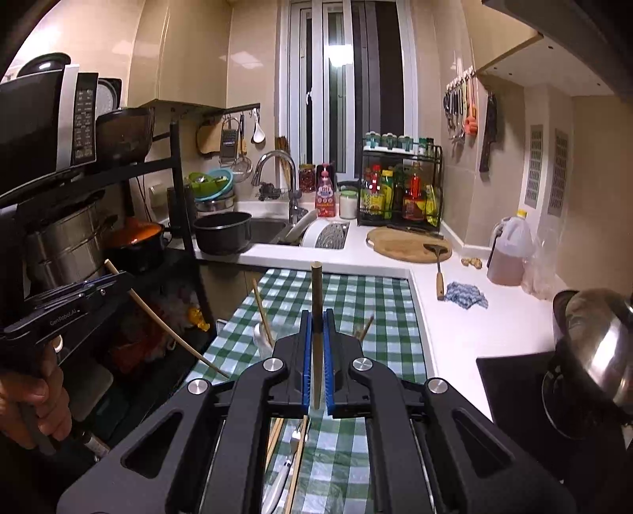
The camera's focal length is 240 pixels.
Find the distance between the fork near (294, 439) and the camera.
31.5 centimeters.
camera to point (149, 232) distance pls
68.9 centimeters.
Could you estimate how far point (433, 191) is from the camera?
100.4 centimeters.
